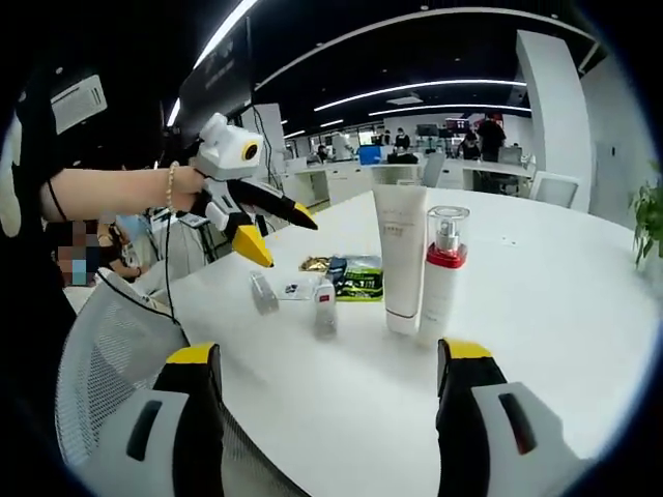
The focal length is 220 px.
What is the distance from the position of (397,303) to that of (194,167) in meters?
0.315

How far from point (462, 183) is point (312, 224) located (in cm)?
229.3

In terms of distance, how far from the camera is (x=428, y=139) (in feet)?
15.698

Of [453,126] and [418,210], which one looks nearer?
[418,210]

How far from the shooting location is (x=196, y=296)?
0.436m

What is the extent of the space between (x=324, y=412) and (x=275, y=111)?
5.587 meters

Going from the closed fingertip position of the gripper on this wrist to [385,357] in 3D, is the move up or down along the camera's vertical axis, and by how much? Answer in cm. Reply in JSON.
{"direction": "down", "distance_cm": 7.8}

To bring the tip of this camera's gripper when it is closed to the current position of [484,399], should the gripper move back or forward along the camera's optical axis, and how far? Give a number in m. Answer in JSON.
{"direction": "back", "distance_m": 0.085}

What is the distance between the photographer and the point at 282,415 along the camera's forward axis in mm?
183

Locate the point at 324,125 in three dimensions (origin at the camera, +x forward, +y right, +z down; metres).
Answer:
(5.380, -0.107, -3.400)

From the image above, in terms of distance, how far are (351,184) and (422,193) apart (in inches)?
111.82

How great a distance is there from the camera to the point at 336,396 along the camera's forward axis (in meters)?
0.201

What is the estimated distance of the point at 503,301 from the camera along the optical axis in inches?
10.24

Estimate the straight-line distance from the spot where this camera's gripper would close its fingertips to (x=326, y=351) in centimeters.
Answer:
15.9

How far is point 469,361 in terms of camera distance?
0.066 metres

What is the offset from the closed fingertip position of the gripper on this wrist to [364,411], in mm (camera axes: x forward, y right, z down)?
(50, 25, 112)

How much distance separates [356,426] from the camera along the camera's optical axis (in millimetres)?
163

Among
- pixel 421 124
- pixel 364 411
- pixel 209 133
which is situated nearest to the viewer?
pixel 364 411

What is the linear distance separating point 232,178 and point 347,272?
0.274 m

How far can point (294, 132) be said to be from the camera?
5414 millimetres

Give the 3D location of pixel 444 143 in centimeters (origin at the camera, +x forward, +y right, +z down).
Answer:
(453.9, 295.7, -268.3)

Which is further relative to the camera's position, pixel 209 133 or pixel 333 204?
pixel 333 204

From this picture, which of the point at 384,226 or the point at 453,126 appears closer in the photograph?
the point at 384,226

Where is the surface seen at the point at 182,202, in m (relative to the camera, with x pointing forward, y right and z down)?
(0.246, -0.198, -0.063)

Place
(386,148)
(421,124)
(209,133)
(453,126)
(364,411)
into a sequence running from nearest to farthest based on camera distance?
(364,411), (209,133), (386,148), (453,126), (421,124)

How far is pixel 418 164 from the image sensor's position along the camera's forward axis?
234.5 cm

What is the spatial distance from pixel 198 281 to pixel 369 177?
8.374 feet
